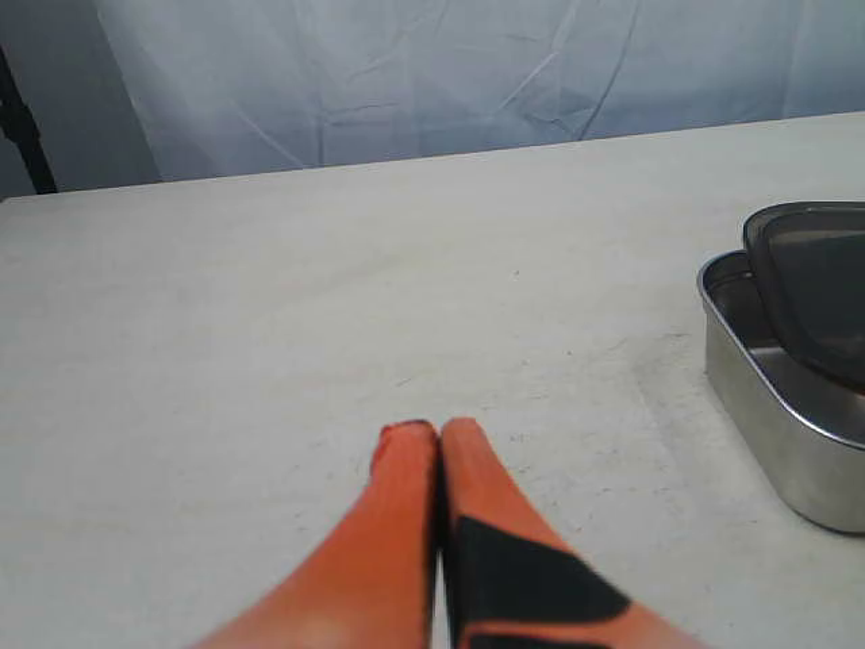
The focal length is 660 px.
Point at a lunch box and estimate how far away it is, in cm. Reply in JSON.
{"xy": [777, 406], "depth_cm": 27.2}
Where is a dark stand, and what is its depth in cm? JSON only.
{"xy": [20, 129], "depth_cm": 67.7}
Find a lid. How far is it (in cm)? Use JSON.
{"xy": [819, 279], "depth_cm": 31.9}
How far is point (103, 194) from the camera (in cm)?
65.9
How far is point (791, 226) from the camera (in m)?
0.35
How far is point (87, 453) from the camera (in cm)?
36.6
